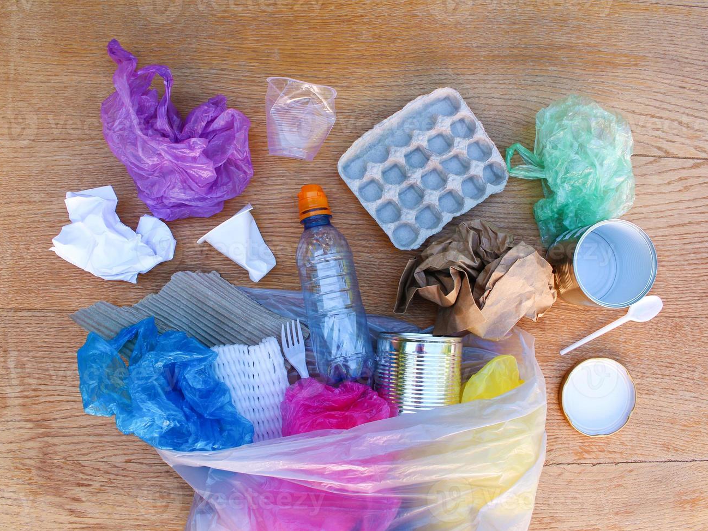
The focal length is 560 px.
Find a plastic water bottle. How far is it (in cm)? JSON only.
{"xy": [332, 295], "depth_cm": 55.7}
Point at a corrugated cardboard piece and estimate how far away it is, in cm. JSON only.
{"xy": [190, 312], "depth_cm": 54.3}
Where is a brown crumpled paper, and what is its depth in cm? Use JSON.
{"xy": [478, 281], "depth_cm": 51.8}
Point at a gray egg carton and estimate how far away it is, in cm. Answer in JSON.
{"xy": [424, 167], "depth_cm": 56.5}
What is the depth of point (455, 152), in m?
0.56
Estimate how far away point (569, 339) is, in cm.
57.4
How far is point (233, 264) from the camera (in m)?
0.56
